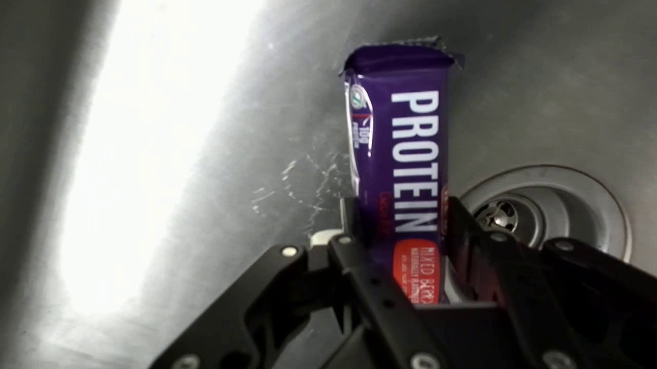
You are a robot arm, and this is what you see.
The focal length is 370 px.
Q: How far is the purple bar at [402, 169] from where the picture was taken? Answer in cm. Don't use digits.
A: fourteen centimetres
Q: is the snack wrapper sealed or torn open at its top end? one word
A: Sealed
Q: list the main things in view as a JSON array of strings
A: ["purple protein bar", "sink drain", "metal sink", "black gripper"]
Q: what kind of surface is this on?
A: It's a scratched, shiny metal surface that looks like a stainless steel sink.
